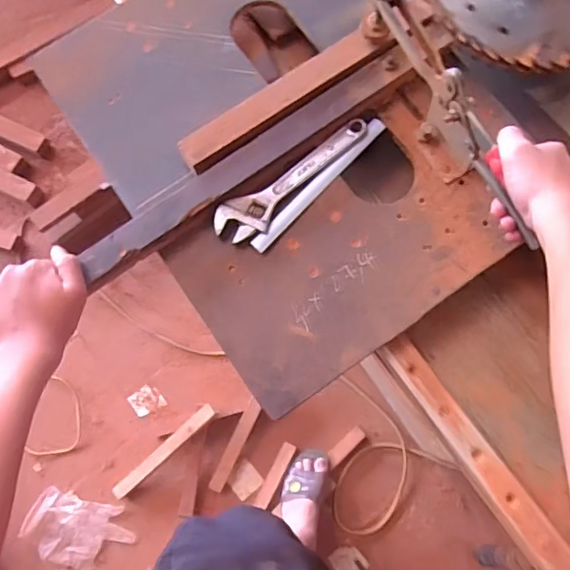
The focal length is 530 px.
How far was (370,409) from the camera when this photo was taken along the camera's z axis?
1.304 m

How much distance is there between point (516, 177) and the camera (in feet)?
1.458

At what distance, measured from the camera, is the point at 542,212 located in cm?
41.0

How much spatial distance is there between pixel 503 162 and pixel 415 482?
1.008m

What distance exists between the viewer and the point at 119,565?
1.226m

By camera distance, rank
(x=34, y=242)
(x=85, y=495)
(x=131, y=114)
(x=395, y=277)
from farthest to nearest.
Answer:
(x=34, y=242) > (x=85, y=495) > (x=131, y=114) > (x=395, y=277)

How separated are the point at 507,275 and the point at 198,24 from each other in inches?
18.19

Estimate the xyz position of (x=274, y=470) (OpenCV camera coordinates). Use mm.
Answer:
(-24, 445, 1283)

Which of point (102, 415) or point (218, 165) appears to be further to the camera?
point (102, 415)

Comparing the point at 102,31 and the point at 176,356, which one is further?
the point at 176,356

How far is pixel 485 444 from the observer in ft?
1.707

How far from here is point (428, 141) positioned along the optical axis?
1.885 feet

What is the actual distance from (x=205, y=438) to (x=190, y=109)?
0.889m

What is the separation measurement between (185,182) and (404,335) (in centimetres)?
28.1

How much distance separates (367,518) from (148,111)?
1.058m

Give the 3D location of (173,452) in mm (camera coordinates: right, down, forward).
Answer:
(-267, 401, 1277)

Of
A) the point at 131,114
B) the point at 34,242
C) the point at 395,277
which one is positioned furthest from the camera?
the point at 34,242

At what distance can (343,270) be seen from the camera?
0.546m

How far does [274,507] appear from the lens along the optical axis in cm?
123.8

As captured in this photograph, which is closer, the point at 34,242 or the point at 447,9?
the point at 447,9

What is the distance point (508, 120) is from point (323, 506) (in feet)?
3.101

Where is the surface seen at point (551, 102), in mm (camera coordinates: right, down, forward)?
(325, -222, 651)

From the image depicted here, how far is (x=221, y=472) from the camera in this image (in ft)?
4.244
